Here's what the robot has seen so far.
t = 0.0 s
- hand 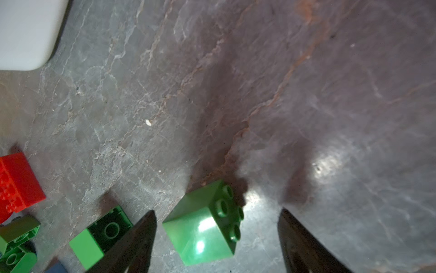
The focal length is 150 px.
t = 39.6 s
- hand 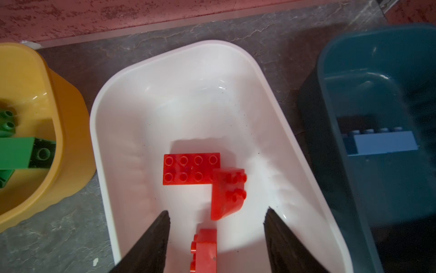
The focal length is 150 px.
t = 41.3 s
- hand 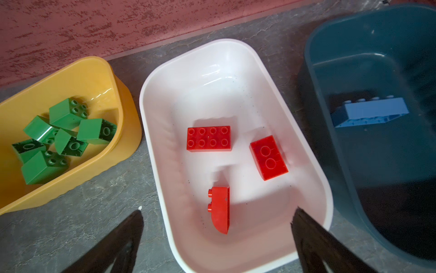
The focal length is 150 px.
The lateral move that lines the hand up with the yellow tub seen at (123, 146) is 0.126 metres left.
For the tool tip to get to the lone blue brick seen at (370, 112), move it 0.188 metres right, 0.026 metres up and 0.110 metres forward.
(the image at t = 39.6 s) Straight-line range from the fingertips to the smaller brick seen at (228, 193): 0.053 metres.
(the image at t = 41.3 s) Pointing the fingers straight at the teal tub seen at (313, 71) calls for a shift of 0.114 metres right and 0.067 metres up.
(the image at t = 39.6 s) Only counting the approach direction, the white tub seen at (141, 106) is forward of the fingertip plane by 0.112 metres.
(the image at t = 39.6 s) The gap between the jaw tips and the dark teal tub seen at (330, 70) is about 0.222 metres.
